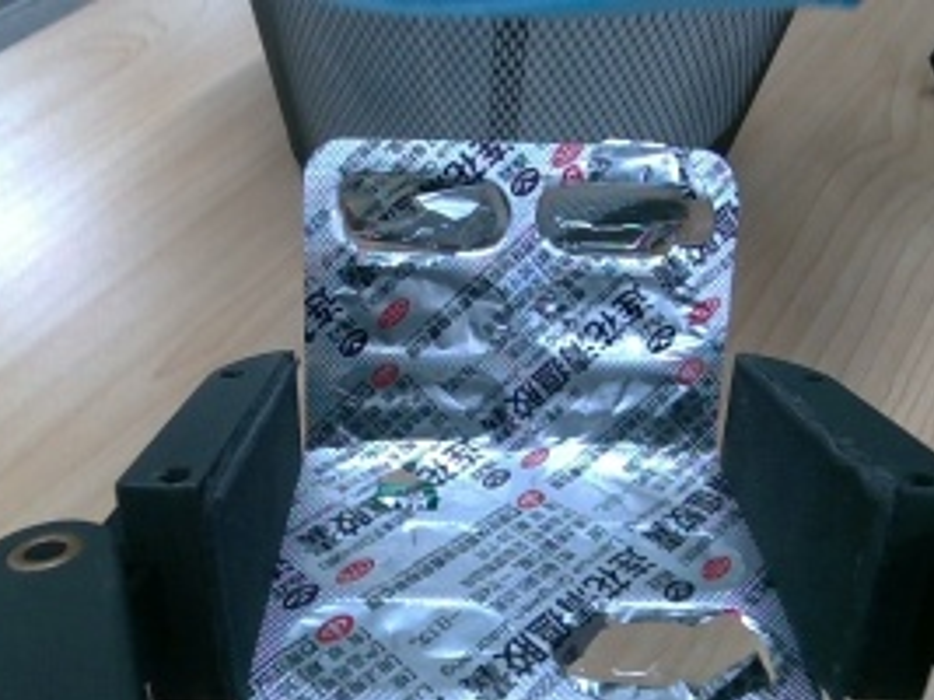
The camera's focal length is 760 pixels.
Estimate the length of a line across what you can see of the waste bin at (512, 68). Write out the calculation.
Physical size ~ 17.9 cm
Opposite edges: (274, 82), (760, 82)
Size in the image = 760 - 274 = 486 px
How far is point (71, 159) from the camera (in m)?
0.330
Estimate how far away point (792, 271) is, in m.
0.304
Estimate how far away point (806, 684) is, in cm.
8.9
